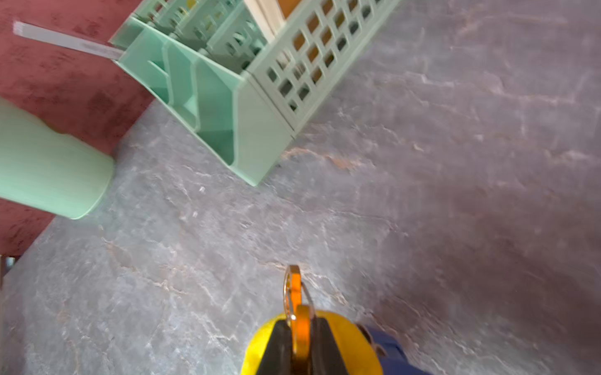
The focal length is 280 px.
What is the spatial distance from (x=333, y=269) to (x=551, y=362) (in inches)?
5.20

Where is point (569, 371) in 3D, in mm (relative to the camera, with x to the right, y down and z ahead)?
(141, 90, 151)

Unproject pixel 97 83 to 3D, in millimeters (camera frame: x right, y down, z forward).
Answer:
(-341, -164, 459)

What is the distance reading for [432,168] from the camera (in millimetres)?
221

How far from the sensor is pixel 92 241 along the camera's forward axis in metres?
0.384

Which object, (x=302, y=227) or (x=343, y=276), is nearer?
(x=343, y=276)

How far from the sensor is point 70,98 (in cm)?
44.5

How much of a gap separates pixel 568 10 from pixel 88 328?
547mm

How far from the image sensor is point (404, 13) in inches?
11.69

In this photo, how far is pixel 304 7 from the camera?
0.230m

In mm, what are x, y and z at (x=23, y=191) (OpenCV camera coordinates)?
(-358, 5, 356)

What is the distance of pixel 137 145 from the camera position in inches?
17.04

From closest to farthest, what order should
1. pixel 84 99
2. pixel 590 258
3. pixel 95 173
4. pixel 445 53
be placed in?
1. pixel 590 258
2. pixel 445 53
3. pixel 95 173
4. pixel 84 99

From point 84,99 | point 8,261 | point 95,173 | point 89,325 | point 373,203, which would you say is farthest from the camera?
point 8,261

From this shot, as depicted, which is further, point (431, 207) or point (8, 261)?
point (8, 261)

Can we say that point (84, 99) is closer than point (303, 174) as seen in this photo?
No

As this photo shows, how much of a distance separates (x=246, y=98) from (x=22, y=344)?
427mm

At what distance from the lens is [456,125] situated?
226 mm

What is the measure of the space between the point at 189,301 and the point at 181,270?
0.114 feet

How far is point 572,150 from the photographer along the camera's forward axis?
0.186m

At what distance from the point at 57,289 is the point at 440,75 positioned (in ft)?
1.699

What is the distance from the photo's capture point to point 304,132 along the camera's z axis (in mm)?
293

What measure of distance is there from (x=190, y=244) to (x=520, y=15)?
0.372 metres
